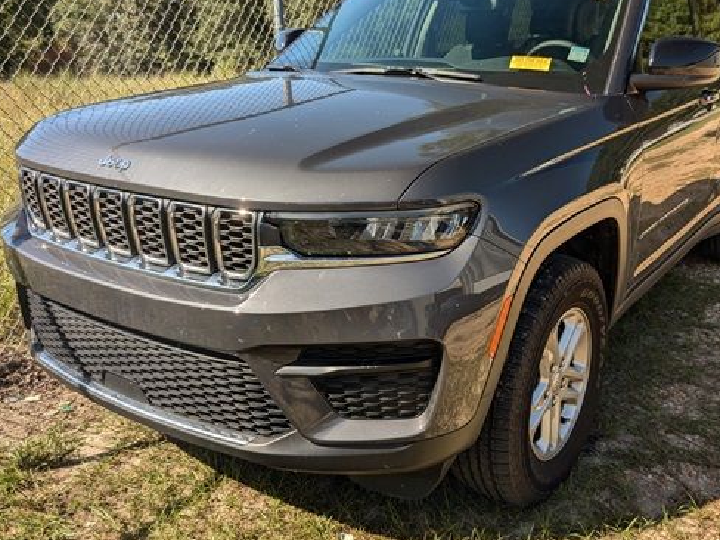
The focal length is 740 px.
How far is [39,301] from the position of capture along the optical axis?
258 centimetres

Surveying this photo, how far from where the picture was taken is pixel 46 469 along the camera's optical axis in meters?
2.84

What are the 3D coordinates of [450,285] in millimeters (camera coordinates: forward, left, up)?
(1863, -230, -39)

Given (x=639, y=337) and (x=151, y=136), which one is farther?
(x=639, y=337)

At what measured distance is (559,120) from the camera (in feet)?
7.83

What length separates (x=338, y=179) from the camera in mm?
1900

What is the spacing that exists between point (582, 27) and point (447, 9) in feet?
2.14

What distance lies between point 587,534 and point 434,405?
0.86 m

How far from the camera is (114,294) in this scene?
216 centimetres

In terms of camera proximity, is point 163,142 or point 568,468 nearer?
point 163,142

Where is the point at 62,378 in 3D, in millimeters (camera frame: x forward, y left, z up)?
(2533, 985, -358)

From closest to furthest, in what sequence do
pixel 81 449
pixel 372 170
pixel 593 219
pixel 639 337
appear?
pixel 372 170
pixel 593 219
pixel 81 449
pixel 639 337

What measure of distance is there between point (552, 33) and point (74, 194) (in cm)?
194

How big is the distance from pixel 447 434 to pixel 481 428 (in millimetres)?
203

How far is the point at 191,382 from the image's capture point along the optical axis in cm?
216

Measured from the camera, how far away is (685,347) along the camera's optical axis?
3676 millimetres

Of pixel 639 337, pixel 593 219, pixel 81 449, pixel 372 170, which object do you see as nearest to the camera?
pixel 372 170

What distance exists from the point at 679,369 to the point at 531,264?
5.85ft

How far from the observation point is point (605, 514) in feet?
8.13

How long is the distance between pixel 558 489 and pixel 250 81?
202 centimetres

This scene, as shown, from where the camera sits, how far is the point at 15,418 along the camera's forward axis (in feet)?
10.7

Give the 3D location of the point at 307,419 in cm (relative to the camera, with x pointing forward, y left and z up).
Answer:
(198, 14, -40)

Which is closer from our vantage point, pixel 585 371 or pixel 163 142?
pixel 163 142
